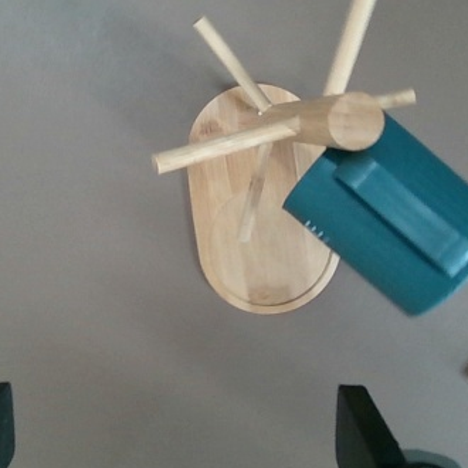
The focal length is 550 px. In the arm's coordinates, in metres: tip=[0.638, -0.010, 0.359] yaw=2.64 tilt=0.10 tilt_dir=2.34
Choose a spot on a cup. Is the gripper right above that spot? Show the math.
Cup: at (396, 219)
Going straight down, the gripper lands at: (161, 230)
Offset right in the image ≈ 0.107 m
Offset up in the image ≈ 0.044 m
Image right, in the arm's axes = (cos(yaw), sin(yaw)) = (cos(2.64), sin(2.64)) = (-0.877, 0.481)
Image up, in the arm's axes = (-sin(yaw), cos(yaw)) = (-0.481, -0.877)
Move = offset right × image right + offset up × image up = 0.107 × (-0.877, 0.481) + 0.044 × (-0.481, -0.877) = (-0.115, 0.013) m
Target = tip + move = (0.638, -0.010) + (-0.115, 0.013) = (0.523, 0.003) m
Length of the move = √((-0.115)² + 0.013²) = 0.116 m
Lined up (within 0.02 m)? 0.116 ≥ 0.02, so no
